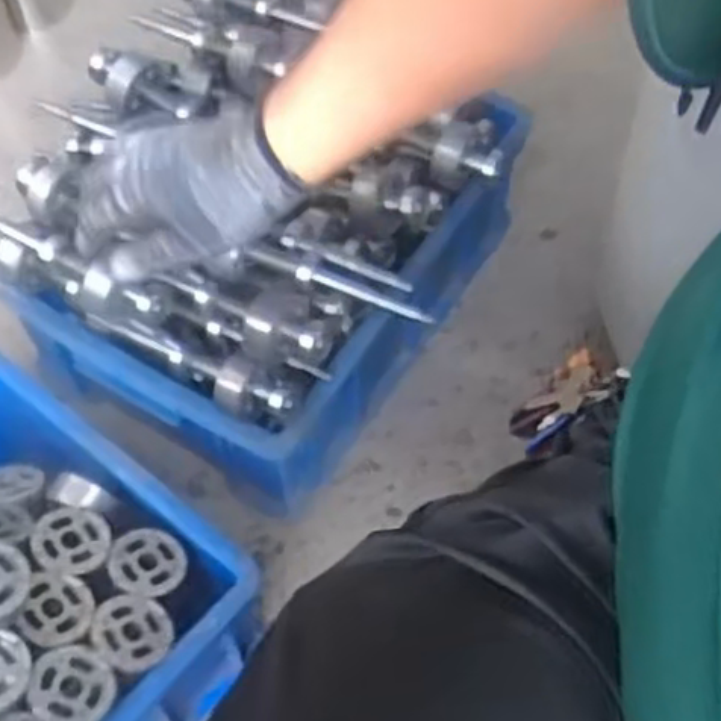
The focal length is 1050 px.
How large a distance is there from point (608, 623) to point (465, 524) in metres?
0.091

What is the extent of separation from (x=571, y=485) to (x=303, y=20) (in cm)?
53.5

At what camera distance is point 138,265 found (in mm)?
646

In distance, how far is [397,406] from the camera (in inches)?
36.06

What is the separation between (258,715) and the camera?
36.3 cm

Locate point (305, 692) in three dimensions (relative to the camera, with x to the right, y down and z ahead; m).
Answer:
(-0.020, 0.119, 0.369)

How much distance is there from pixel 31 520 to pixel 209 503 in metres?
0.192

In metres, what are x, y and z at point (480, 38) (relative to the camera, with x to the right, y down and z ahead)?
(0.056, -0.150, 0.492)

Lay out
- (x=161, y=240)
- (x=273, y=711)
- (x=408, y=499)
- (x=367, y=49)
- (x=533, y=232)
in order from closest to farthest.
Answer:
(x=273, y=711) → (x=367, y=49) → (x=161, y=240) → (x=408, y=499) → (x=533, y=232)

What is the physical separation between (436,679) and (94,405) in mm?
621

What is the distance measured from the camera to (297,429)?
0.753 metres

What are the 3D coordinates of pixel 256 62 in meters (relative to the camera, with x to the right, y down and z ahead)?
(-0.080, -0.230, 0.816)

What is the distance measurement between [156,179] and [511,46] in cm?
23.4

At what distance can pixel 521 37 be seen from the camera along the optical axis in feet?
1.588

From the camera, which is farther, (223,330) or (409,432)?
(409,432)

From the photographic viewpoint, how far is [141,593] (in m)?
0.688

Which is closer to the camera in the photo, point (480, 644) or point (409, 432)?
point (480, 644)

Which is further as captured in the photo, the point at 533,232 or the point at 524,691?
the point at 533,232

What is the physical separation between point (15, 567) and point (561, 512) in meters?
0.352

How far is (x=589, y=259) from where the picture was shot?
1.006 meters

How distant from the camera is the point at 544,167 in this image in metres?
1.016

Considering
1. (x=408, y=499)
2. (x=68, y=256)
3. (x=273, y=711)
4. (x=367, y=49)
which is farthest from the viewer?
(x=408, y=499)

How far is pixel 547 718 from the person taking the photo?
36.2 centimetres
